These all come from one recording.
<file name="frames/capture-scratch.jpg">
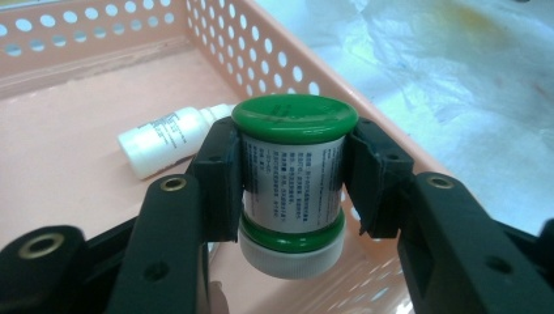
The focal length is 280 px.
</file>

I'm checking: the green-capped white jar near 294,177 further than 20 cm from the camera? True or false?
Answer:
False
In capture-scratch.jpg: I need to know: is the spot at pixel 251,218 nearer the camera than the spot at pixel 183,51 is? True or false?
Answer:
True
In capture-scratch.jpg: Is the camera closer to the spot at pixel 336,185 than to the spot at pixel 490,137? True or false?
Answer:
True
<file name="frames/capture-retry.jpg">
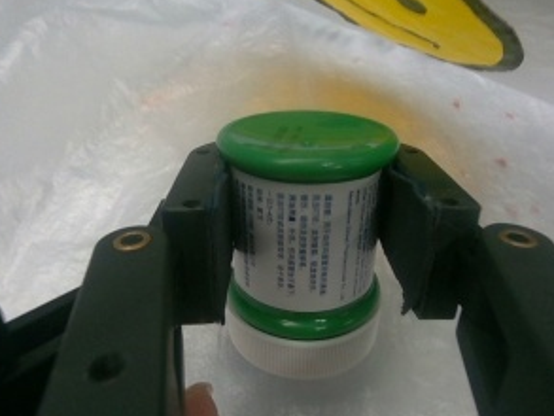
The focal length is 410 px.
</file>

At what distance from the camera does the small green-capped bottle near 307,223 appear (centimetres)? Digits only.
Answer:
7.8
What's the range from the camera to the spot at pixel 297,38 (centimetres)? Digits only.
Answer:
21.2
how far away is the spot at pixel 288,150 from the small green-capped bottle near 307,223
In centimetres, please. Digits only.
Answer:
1.5
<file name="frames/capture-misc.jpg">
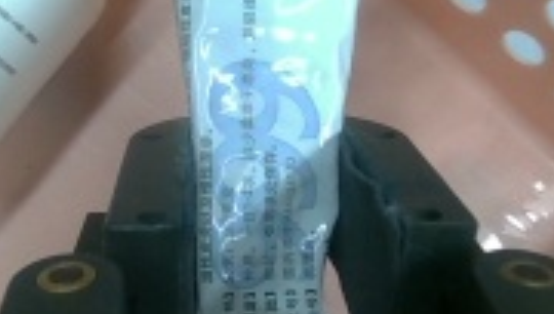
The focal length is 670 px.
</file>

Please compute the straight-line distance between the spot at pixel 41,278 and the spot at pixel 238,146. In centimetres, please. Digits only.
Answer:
3.2
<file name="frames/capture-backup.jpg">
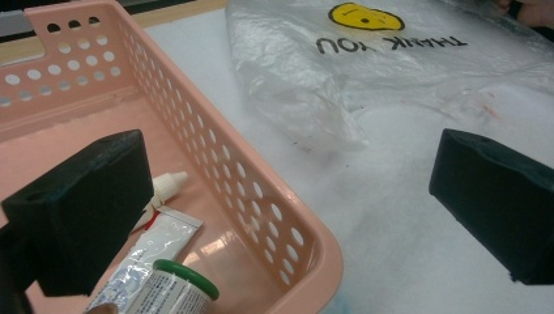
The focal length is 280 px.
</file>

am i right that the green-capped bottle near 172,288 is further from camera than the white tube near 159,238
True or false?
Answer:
False
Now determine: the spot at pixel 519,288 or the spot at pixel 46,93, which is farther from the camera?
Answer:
spot at pixel 46,93
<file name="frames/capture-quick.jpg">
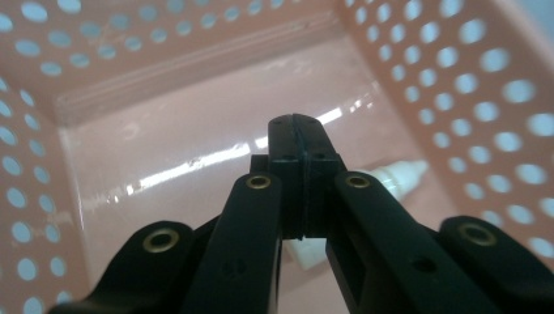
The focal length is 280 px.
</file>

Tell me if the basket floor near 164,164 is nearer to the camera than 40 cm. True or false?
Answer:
True
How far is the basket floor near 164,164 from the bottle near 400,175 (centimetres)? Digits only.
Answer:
12.9
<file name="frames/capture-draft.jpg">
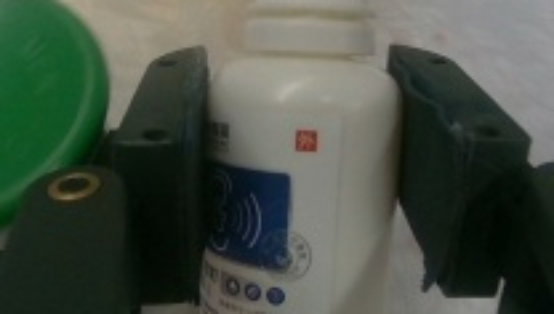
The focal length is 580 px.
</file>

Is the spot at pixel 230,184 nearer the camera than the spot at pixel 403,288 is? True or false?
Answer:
True
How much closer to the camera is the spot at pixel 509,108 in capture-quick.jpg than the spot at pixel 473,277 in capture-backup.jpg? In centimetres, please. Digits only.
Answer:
7.3
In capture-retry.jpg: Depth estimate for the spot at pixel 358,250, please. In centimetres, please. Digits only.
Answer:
8.5
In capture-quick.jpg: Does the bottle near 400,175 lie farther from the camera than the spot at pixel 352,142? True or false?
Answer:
False
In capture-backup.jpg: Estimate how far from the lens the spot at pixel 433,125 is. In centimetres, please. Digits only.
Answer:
28.0
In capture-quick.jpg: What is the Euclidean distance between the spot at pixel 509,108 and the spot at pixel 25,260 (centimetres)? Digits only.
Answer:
20.5
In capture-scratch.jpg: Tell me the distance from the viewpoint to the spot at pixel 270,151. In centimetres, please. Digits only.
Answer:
8.8
